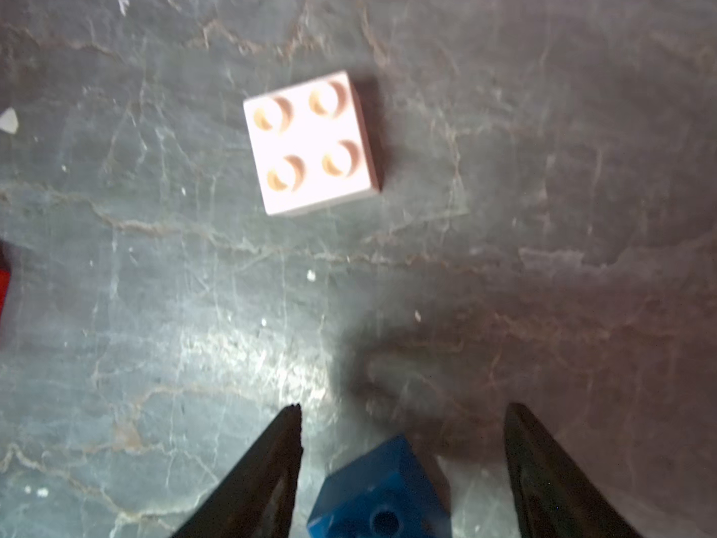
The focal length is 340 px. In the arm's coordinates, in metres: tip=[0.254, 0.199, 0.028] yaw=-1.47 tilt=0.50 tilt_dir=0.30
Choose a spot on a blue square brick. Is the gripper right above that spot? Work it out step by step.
Blue square brick: at (379, 502)
Where the gripper would land: (406, 396)
Gap right in the image ≈ -0.005 m
Gap up in the image ≈ -0.021 m
Image right, in the arm's axes = (cos(yaw), sin(yaw)) = (cos(-1.47), sin(-1.47)) = (0.101, -0.995)
Image up, in the arm's axes = (-sin(yaw), cos(yaw)) = (0.995, 0.101)
Move = gap right × image right + gap up × image up = -0.005 × (0.101, -0.995) + (-0.021) × (0.995, 0.101) = (-0.021, 0.003) m
New position = tip + move = (0.254, 0.199) + (-0.021, 0.003) = (0.233, 0.202) m
Distance to move = √((-0.021)² + 0.003²) = 0.021 m
Lined up (within 0.02 m)? 0.021 ≥ 0.02, so no
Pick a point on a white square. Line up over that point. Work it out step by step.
White square: at (305, 121)
Where the gripper would land: (406, 396)
Gap right in the image ≈ -0.027 m
Gap up in the image ≈ 0.081 m
Image right, in the arm's axes = (cos(yaw), sin(yaw)) = (cos(-1.47), sin(-1.47)) = (0.101, -0.995)
Image up, in the arm's axes = (-sin(yaw), cos(yaw)) = (0.995, 0.101)
Move = gap right × image right + gap up × image up = -0.027 × (0.101, -0.995) + 0.081 × (0.995, 0.101) = (0.078, 0.035) m
New position = tip + move = (0.254, 0.199) + (0.078, 0.035) = (0.332, 0.234) m
Distance to move = √(0.078² + 0.035²) = 0.085 m
Lined up already (within 0.02 m)? 0.085 ≥ 0.02, so no
